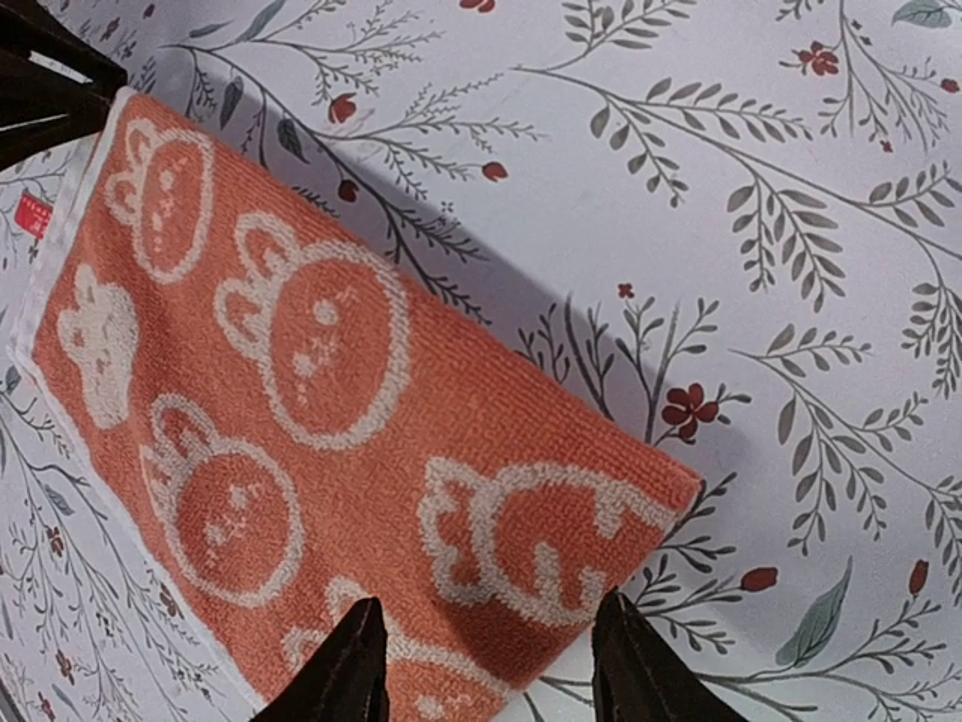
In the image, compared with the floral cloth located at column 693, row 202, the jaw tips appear lower.
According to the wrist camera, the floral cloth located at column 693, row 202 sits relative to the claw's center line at 3 in up.
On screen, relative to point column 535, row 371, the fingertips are lower.
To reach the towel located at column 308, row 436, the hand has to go left.
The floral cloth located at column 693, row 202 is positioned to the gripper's right.
